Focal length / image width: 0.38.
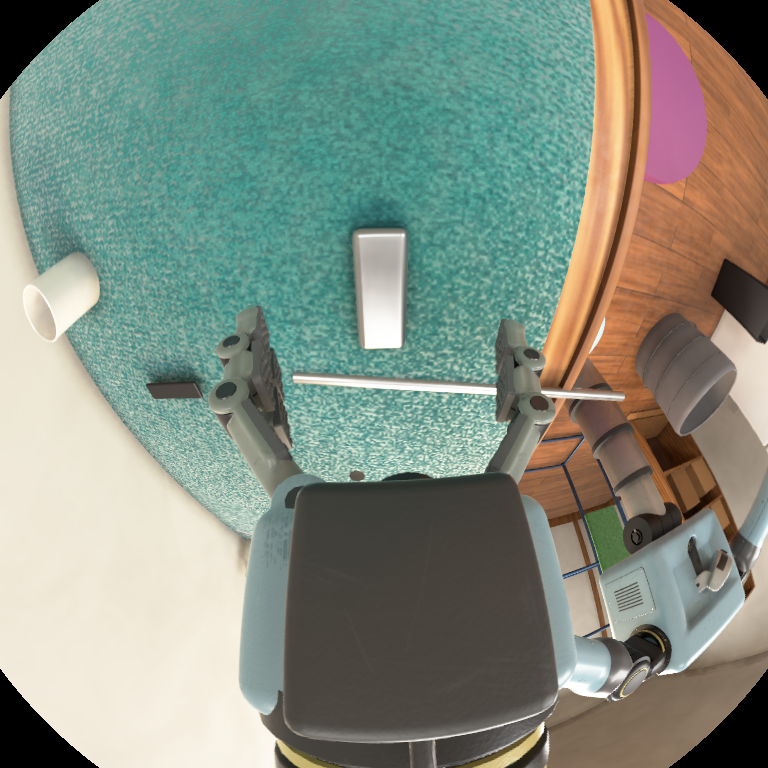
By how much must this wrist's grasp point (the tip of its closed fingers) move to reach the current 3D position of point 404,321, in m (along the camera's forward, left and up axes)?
(0.140, -0.020, 0.038)

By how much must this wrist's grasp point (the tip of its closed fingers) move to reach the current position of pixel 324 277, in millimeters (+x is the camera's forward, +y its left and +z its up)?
(115, 58, 77)

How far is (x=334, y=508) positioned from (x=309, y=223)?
0.827 feet

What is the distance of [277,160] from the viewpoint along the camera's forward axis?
0.178 m

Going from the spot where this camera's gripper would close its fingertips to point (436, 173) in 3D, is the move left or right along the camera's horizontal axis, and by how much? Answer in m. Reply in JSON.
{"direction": "right", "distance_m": 0.043}

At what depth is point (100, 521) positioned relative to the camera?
0.959ft

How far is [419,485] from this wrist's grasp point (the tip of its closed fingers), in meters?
0.114

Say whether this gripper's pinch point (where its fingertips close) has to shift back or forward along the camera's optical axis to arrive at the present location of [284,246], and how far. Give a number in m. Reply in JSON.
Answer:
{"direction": "forward", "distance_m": 0.090}

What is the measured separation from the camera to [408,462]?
19.11 inches

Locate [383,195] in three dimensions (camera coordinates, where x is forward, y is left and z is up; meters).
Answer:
(0.208, 0.000, 0.160)

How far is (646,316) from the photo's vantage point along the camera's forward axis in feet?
3.631

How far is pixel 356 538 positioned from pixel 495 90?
0.974ft

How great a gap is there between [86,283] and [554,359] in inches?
24.43

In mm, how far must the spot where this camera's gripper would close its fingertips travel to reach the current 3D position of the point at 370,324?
143

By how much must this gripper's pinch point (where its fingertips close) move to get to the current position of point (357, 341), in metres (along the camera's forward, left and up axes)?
(0.168, 0.030, 0.021)

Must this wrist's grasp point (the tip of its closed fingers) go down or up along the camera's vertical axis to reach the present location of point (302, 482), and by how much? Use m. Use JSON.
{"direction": "down", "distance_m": 0.048}

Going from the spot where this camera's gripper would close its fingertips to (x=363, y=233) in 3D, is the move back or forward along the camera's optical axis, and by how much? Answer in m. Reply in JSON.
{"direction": "forward", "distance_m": 0.076}

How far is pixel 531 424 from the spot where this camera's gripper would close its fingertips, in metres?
0.083

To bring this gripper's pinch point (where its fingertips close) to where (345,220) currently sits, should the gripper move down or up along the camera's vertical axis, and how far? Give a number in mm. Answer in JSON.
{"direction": "up", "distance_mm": 118}

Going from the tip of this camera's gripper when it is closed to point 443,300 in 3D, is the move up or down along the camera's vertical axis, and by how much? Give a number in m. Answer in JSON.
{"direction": "up", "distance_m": 0.060}
